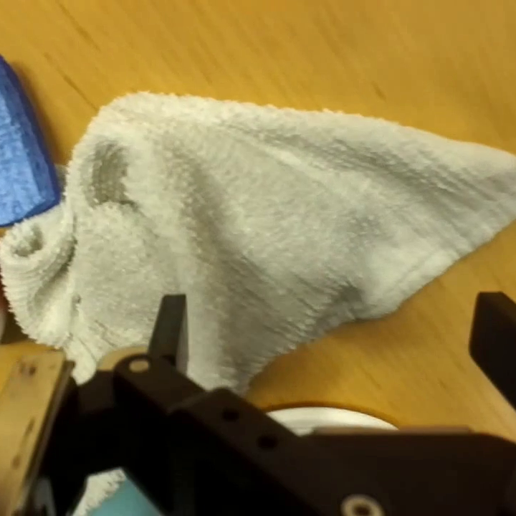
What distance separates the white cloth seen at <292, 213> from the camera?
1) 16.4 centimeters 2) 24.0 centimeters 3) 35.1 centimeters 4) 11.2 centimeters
2
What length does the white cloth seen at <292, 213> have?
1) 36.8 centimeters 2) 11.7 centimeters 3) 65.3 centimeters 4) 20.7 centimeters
4
